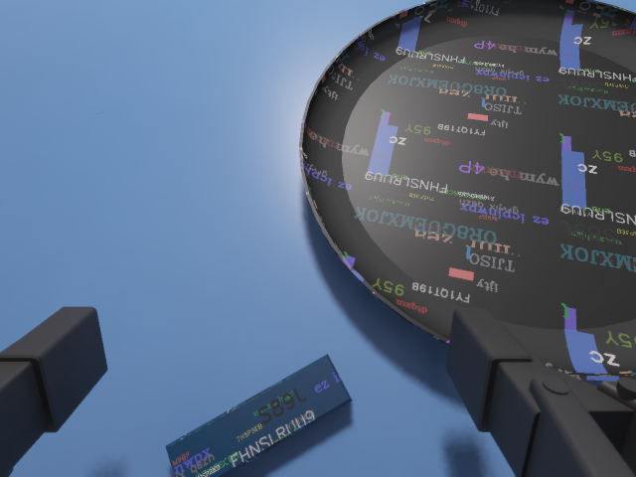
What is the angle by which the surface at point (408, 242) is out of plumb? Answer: 90°
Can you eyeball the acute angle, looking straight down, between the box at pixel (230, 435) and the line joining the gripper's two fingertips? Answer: 28°
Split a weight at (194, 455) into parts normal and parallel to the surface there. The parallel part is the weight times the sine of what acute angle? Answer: 0°
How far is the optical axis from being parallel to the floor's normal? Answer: 26°
